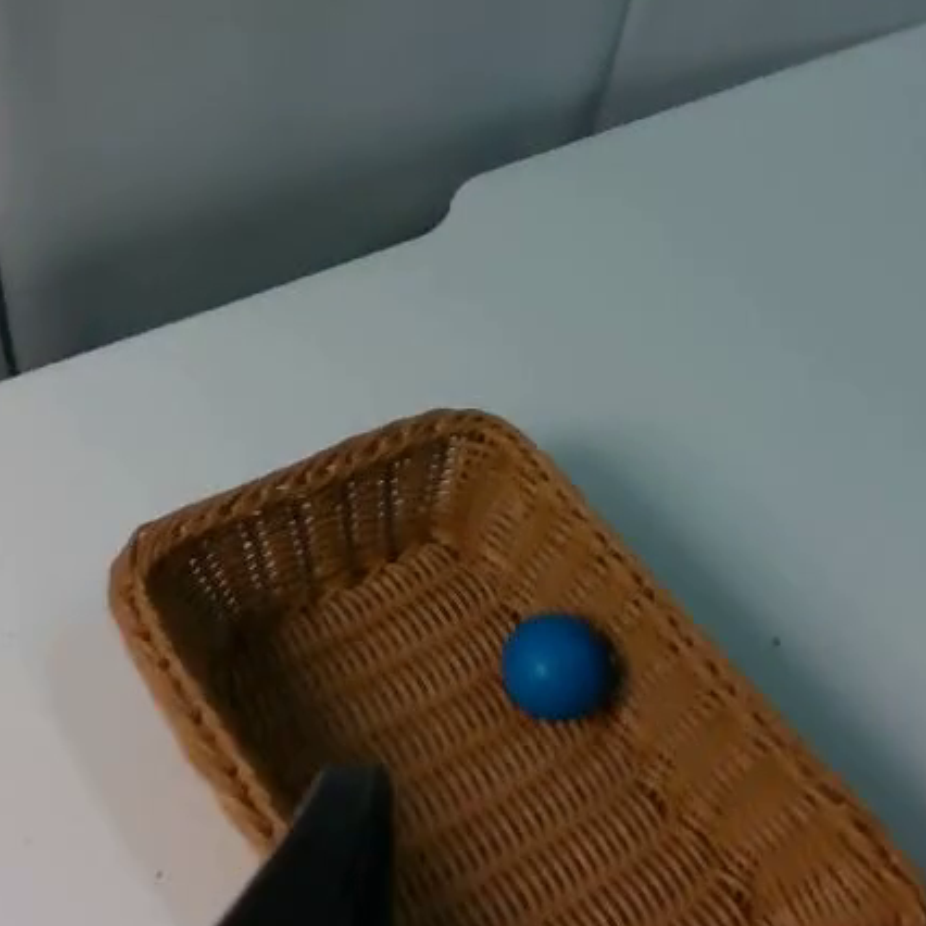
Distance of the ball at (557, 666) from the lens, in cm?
I'd say 54.4 cm.
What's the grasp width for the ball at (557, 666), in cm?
Approximately 5.1 cm.
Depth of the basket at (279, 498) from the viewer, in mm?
I'd say 547 mm.
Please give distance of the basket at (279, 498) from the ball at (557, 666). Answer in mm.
I get 133 mm.
